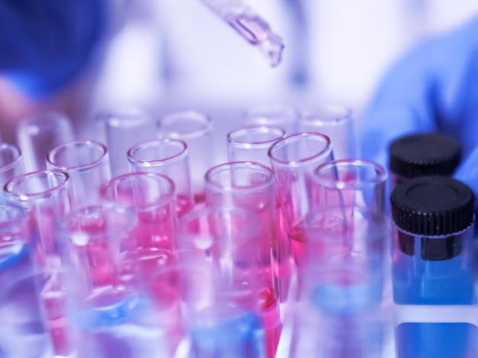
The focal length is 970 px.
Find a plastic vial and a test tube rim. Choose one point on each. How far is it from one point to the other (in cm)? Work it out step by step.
Plastic vial: pixel (433, 242), depth ~ 21.1 cm
Test tube rim: pixel (353, 182), depth ~ 21.2 cm
Difference across the image ~ 2.2 cm
Depth difference = 21.2 - 21.1 = 0.1 cm
Straight-line distance = sqrt(difference across the image**2 + depth difference**2) = sqrt(2.2**2 + 0.1**2) = 2.2 cm
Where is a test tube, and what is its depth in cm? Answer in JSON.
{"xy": [260, 229], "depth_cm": 20.0}
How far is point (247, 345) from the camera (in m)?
0.185
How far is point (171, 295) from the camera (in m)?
0.194
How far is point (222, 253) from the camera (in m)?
0.199
